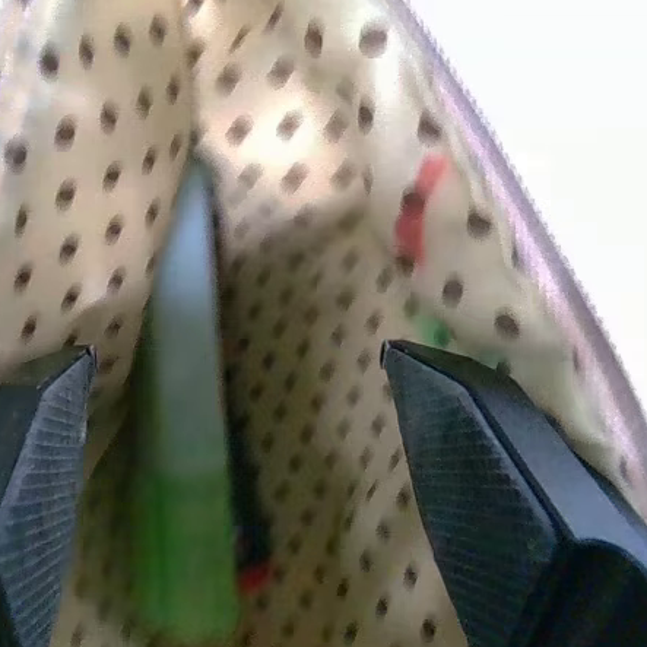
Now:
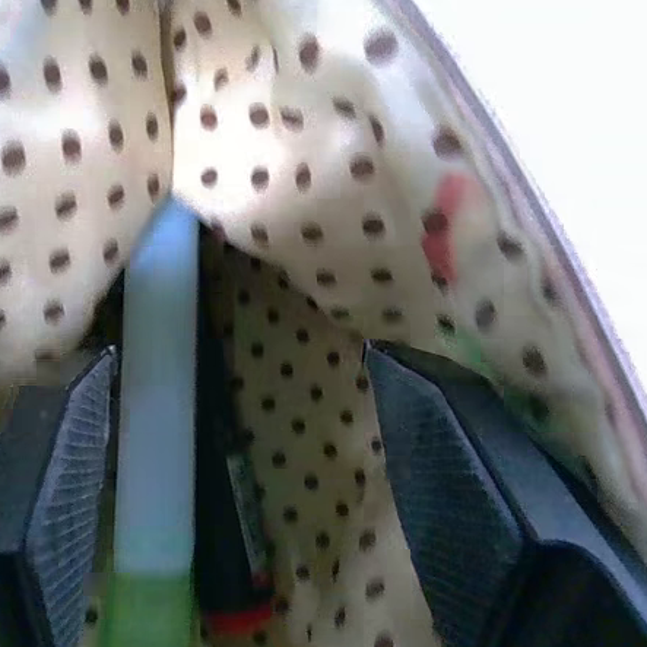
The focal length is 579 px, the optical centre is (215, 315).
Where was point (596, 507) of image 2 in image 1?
on the gripper
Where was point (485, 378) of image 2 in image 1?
on the gripper
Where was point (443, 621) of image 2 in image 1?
on the gripper
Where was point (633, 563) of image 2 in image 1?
on the gripper
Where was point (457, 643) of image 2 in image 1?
on the gripper
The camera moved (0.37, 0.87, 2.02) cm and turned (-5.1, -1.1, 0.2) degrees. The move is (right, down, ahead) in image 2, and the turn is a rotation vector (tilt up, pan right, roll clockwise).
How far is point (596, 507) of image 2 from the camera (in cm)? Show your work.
In image 1: it moves with the camera, so can't triangulate
Estimated depth ≈ 6.3 cm
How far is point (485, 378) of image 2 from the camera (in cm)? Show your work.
In image 1: it moves with the camera, so can't triangulate
Estimated depth ≈ 7.8 cm
